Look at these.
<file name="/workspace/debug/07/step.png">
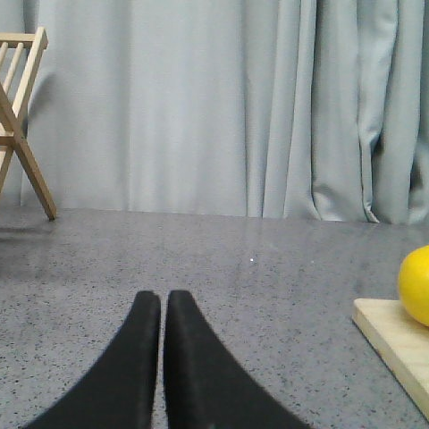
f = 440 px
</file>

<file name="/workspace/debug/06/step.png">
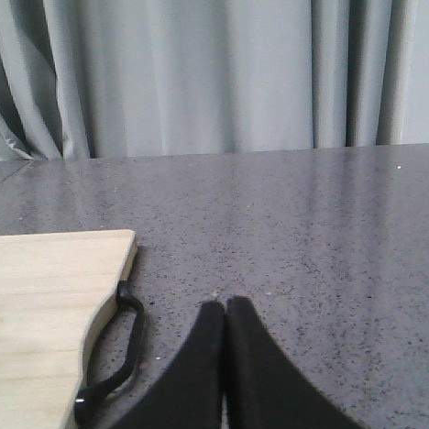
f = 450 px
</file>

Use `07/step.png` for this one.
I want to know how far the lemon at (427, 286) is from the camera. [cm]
About 31.4 cm.

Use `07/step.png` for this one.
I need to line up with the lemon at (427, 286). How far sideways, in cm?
Right: 18.9 cm.

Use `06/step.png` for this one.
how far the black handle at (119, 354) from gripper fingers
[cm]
About 16.5 cm.

